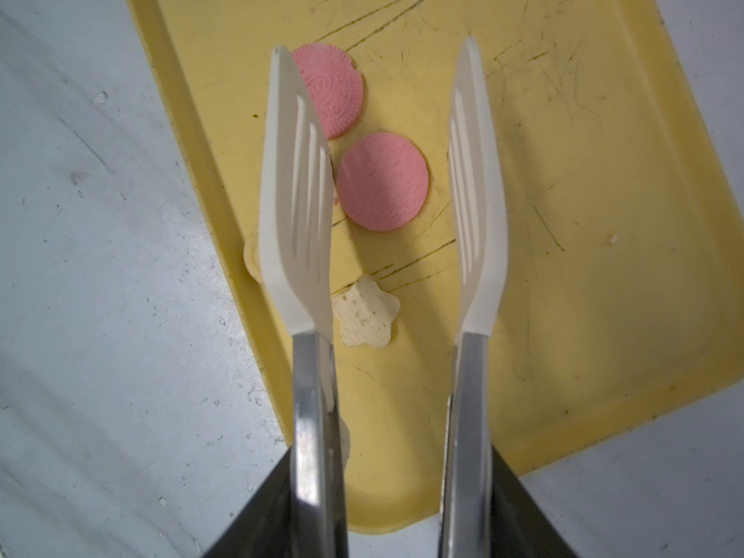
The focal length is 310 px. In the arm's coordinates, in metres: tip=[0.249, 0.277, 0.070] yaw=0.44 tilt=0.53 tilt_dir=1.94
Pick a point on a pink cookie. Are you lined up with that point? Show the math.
Pink cookie: pixel (382, 171)
Going straight down, the gripper lands at: (388, 401)
Gap right in the image ~ -0.003 m
Gap up in the image ~ 0.101 m
Image right, in the arm's axes = (cos(yaw), sin(yaw)) = (cos(0.44), sin(0.44)) = (0.905, 0.426)
Image up, in the arm's axes = (-sin(yaw), cos(yaw)) = (-0.426, 0.905)
Move = gap right * image right + gap up * image up = -0.003 * (0.905, 0.426) + 0.101 * (-0.426, 0.905) = (-0.046, 0.090) m
New position = tip + move = (0.249, 0.277) + (-0.046, 0.090) = (0.203, 0.367) m
Distance to move = sqrt((-0.046)**2 + 0.090**2) = 0.101 m
Lined up (within 0.02 m)? 0.101 >= 0.02, so no
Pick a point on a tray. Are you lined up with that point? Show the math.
Tray: pixel (634, 322)
Going straight down, the gripper lands at: (388, 401)
Gap right in the image ~ 0.117 m
Gap up in the image ~ 0.035 m
Image right, in the arm's axes = (cos(yaw), sin(yaw)) = (cos(0.44), sin(0.44)) = (0.905, 0.426)
Image up, in the arm's axes = (-sin(yaw), cos(yaw)) = (-0.426, 0.905)
Move = gap right * image right + gap up * image up = 0.117 * (0.905, 0.426) + 0.035 * (-0.426, 0.905) = (0.091, 0.082) m
New position = tip + move = (0.249, 0.277) + (0.091, 0.082) = (0.340, 0.359) m
Distance to move = sqrt(0.091**2 + 0.082**2) = 0.122 m
Lined up (within 0.02 m)? 0.122 >= 0.02, so no
